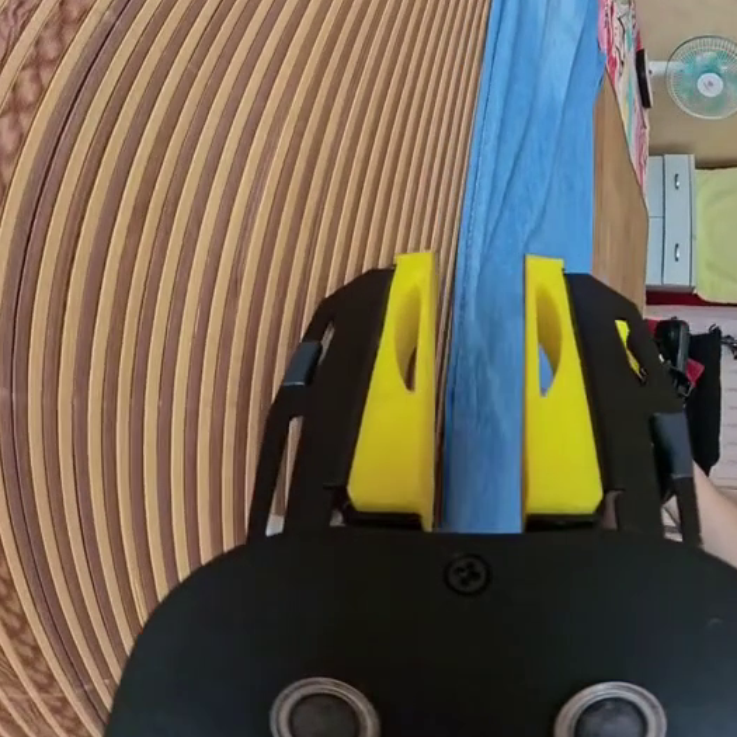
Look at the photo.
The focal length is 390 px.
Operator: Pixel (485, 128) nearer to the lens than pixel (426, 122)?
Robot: no
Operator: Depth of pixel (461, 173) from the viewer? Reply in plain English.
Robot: The range from the camera to pixel (461, 173) is 18.5 centimeters.
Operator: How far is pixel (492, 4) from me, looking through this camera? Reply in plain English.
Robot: From the lens, pixel (492, 4) is about 16.7 centimeters away.
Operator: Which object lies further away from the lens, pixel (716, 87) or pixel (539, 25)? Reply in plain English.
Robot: As for pixel (716, 87) and pixel (539, 25), the farther away is pixel (716, 87).
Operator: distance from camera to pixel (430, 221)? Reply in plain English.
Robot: Measured from the camera, pixel (430, 221) is 17.5 centimeters away.
